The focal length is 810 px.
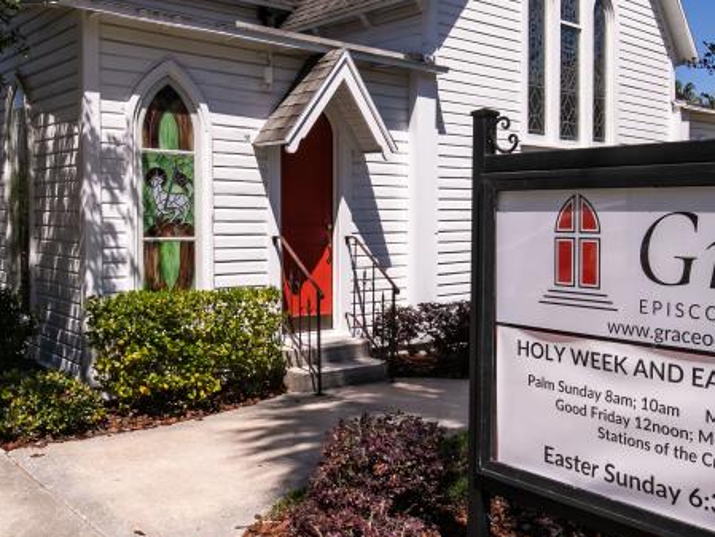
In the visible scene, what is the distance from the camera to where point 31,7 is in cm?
885

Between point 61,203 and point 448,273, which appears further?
point 448,273

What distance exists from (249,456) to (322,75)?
4.87 meters

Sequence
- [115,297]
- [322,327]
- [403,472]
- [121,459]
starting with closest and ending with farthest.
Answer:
[403,472]
[121,459]
[115,297]
[322,327]

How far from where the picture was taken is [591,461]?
3.34m

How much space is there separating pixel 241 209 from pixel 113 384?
2709 millimetres

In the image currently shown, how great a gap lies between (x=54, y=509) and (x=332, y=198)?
6.22 m

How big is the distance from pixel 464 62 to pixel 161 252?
5490 millimetres

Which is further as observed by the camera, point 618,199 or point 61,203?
point 61,203

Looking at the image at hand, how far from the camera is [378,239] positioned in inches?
441

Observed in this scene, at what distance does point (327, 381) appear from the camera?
944 cm

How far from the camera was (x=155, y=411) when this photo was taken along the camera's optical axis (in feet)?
27.2

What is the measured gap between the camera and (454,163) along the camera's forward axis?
11.9 m

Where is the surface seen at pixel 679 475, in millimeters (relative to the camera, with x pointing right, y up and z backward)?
(1183, -761, -3070)

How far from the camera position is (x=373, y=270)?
11.1 meters

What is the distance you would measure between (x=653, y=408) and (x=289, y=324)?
719cm

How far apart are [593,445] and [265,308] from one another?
19.7ft

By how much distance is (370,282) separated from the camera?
11.2 metres

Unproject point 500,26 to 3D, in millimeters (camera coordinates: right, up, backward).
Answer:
(2184, 3731, -12428)

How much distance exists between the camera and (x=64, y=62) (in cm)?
890

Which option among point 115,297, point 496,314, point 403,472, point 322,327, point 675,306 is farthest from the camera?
point 322,327

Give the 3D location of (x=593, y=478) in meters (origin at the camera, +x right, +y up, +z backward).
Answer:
(0.95, -0.85, -3.34)
